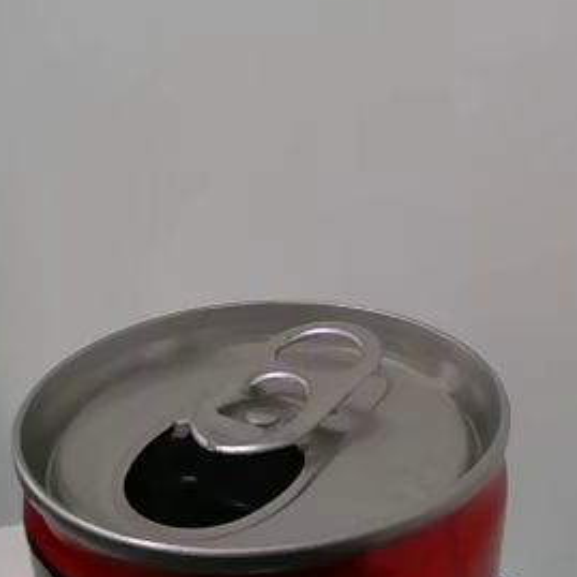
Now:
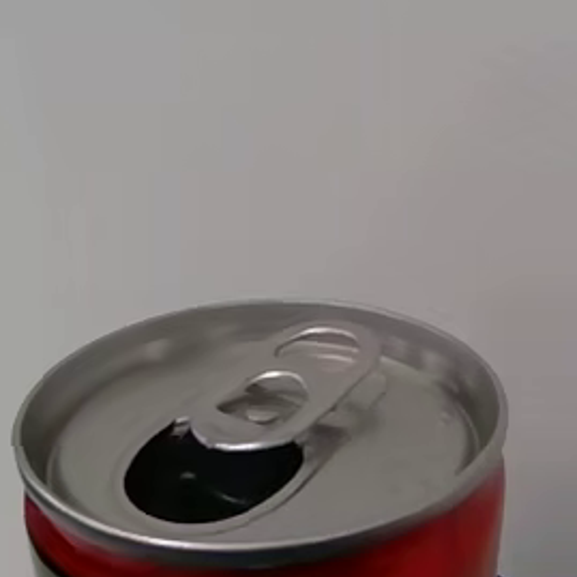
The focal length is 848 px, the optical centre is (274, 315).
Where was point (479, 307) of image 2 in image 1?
[521, 319]
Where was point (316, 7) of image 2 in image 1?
[436, 130]
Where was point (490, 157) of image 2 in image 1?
[529, 226]
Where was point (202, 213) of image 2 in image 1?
[356, 252]
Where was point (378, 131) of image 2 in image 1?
[467, 206]
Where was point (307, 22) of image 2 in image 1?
[431, 138]
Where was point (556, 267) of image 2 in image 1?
[564, 294]
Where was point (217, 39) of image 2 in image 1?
[377, 143]
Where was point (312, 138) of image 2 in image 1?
[428, 208]
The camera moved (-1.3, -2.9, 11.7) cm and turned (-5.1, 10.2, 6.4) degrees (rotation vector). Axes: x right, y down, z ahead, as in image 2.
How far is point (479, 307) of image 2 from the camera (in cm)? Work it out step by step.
Same point in image 1: (521, 319)
Lens distortion: small
Corrected for the turn = (521, 319) rotated by (5.1, -10.2, -6.4) degrees = (360, 226)
Parallax in x = 360 - 479 = -119 px
Pixels from centre = 360 - 274 = 86 px
Depth = (focal length * move right - pixels from centre * move ahead) / parallax = (848 * (-1.3) - 86 * 11.7) / (-119) = (-1102.4 - 1006.2) / (-119) = -2108.6 / (-119) = 17.7 cm
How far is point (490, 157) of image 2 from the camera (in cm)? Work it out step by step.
Same point in image 1: (529, 226)
Lens distortion: small
Corrected for the turn = (529, 226) rotated by (5.1, -10.2, -6.4) degrees = (359, 134)
Parallax in x = 359 - 490 = -131 px
Pixels from centre = 359 - 274 = 85 px
Depth = (focal length * move right - pixels from centre * move ahead) / parallax = (848 * (-1.3) - 85 * 11.7) / (-131) = (-1102.4 - 994.5) / (-131) = -2096.9 / (-131) = 16.0 cm
